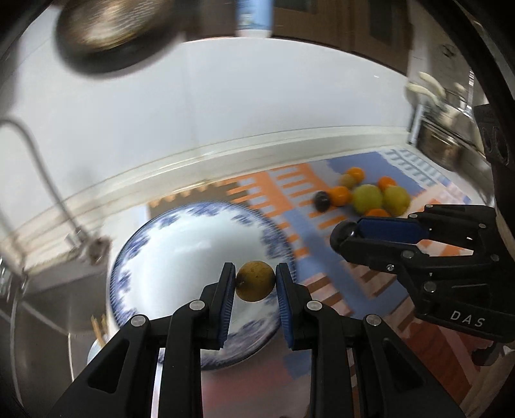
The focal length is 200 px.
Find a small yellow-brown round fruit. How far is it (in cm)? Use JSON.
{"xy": [256, 276], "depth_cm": 12.1}
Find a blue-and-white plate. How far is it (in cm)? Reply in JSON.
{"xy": [179, 251], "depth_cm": 23.1}
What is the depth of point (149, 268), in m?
0.211
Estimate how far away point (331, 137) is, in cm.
39.5
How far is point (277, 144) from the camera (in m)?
0.358
